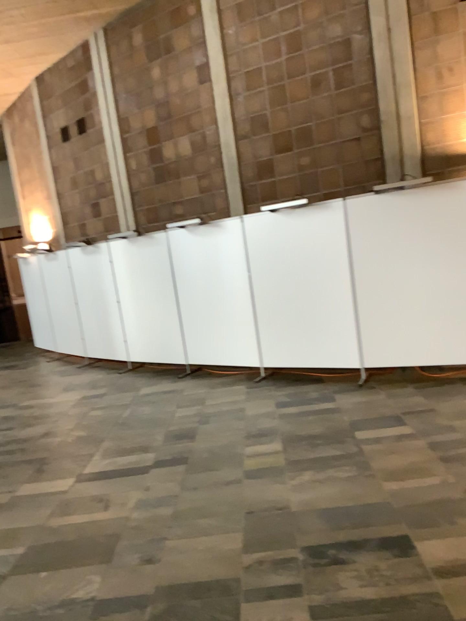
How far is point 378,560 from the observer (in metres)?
2.56

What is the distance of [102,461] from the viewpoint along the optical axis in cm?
425

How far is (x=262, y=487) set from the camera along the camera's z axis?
11.2 feet

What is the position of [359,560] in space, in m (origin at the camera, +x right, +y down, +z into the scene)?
(0.64, 1.29, 2.58)

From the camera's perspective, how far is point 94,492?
3.71m

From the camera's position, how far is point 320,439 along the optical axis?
4.08m

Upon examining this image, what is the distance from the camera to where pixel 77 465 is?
4227 mm

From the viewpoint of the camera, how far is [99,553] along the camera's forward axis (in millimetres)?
2943

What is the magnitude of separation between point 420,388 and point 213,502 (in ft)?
8.46

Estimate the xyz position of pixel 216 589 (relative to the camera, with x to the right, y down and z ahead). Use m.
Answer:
(-0.08, 1.39, 2.49)

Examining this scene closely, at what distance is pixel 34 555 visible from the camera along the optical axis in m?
3.02

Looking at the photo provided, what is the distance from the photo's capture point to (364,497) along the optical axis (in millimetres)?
3152

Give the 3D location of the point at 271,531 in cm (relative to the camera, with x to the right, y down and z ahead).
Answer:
(23, 129, 291)

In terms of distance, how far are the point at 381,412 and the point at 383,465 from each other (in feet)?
3.32
